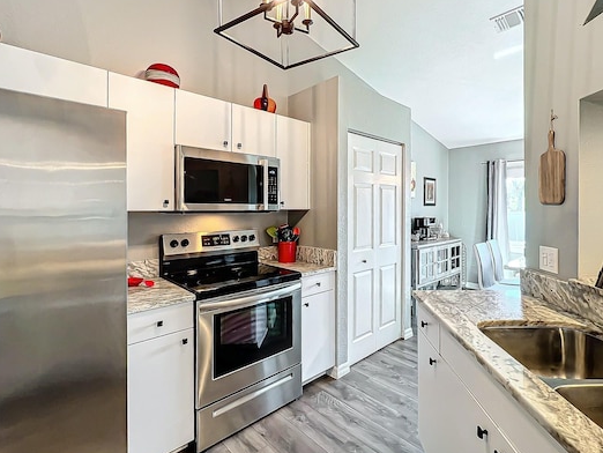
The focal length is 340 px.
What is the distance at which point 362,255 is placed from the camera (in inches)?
124

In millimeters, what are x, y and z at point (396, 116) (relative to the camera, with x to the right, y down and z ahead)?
(1012, -1168, 3445)

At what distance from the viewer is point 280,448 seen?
213 cm

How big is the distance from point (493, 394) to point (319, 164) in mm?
2235

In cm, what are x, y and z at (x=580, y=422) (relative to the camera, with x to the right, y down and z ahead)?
(64, 45, 75)

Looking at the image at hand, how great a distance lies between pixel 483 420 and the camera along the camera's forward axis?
112 cm

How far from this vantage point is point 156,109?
2143mm

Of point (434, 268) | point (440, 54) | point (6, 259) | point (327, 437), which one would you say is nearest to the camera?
point (6, 259)

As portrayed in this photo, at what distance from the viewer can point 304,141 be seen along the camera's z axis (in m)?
2.97

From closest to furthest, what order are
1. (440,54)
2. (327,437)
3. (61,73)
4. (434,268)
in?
1. (61,73)
2. (327,437)
3. (440,54)
4. (434,268)

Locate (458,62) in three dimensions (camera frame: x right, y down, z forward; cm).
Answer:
(165, -172, 334)

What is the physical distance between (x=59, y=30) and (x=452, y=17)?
9.49 ft

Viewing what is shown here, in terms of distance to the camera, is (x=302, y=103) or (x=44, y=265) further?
(x=302, y=103)

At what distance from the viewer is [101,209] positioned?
1.54m

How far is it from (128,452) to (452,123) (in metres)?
5.09

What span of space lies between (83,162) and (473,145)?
571cm

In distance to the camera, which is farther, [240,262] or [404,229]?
[404,229]

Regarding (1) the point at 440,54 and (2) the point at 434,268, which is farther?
(2) the point at 434,268

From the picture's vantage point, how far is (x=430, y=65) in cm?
341

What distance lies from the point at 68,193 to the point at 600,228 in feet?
7.60

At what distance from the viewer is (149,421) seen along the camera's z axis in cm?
194

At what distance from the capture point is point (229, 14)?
2898 mm

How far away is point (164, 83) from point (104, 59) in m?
0.44
